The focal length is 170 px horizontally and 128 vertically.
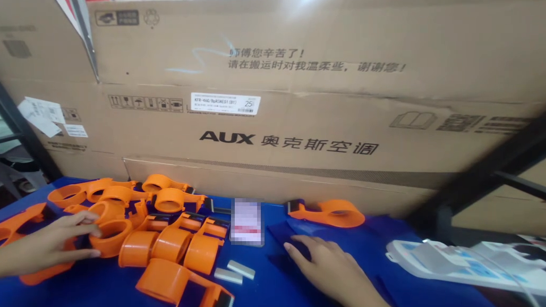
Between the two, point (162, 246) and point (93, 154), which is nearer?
point (162, 246)

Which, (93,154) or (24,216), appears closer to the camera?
(24,216)

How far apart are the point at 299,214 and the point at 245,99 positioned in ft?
1.344

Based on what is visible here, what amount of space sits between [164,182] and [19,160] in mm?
1277

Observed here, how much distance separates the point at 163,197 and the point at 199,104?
32.5 centimetres

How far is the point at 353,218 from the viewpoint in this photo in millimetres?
522

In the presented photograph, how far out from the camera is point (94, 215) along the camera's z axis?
0.819ft

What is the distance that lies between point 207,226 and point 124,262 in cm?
18.3

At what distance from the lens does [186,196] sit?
42.8 centimetres

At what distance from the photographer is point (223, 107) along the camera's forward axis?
0.354 metres

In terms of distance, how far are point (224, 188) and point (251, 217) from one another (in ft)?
0.419

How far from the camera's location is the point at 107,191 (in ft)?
1.123

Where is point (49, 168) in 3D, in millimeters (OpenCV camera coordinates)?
(-773, 76, 370)

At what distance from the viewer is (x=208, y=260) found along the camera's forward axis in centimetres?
27.8

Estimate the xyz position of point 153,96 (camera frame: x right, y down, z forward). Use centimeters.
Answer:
(-25.0, -16.7, 30.7)

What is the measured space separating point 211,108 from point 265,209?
0.391 meters

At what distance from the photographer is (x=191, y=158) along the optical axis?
42.0 cm

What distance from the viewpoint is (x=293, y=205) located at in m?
0.540

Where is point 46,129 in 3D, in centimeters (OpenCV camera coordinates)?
(-63.2, -9.6, 29.4)

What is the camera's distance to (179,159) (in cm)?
41.6
